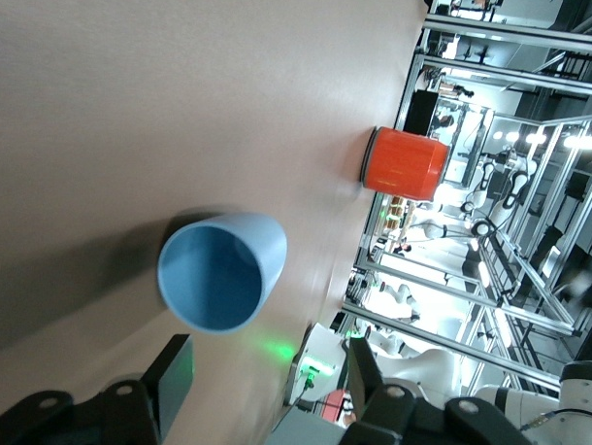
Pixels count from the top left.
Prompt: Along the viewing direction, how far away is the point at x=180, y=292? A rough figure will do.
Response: Around 11 in

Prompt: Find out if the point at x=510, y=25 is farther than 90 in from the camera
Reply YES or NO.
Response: NO

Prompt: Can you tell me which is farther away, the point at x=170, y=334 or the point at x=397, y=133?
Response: The point at x=397, y=133

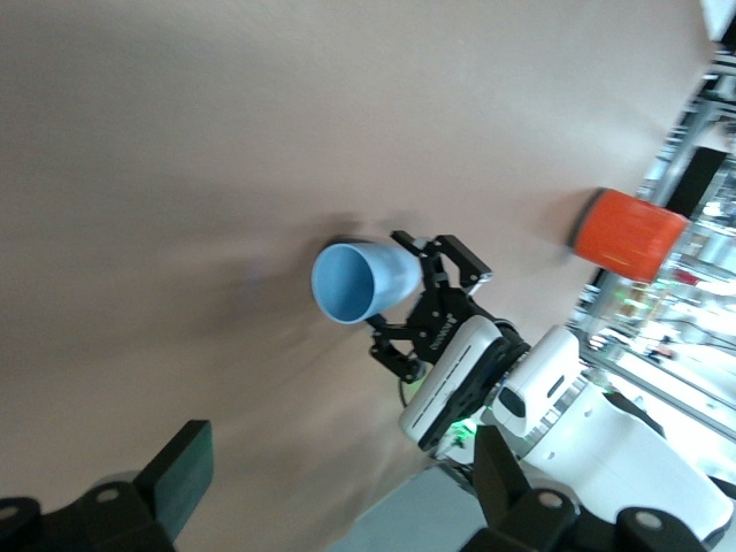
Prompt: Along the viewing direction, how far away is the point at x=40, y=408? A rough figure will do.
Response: Around 12 in

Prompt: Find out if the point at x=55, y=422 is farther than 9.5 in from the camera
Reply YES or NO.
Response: YES

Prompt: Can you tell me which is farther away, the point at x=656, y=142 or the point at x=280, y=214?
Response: The point at x=656, y=142

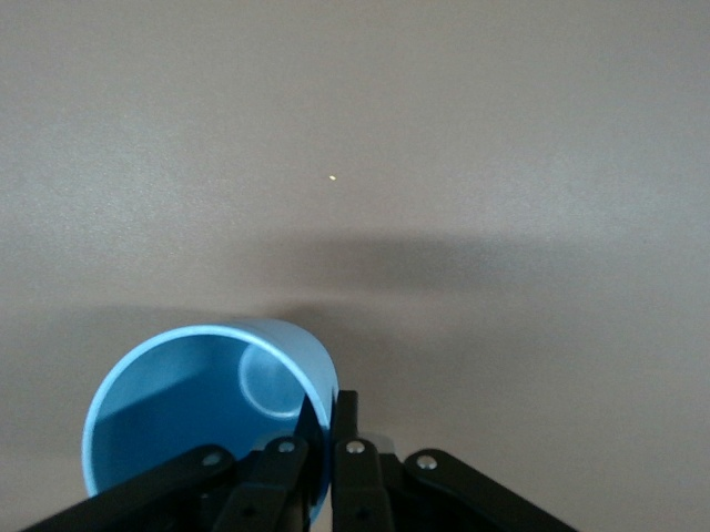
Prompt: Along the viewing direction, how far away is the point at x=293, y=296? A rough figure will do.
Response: Around 9 in

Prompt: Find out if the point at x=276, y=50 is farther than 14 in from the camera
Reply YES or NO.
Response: NO

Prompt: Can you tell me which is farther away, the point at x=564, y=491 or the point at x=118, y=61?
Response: The point at x=564, y=491

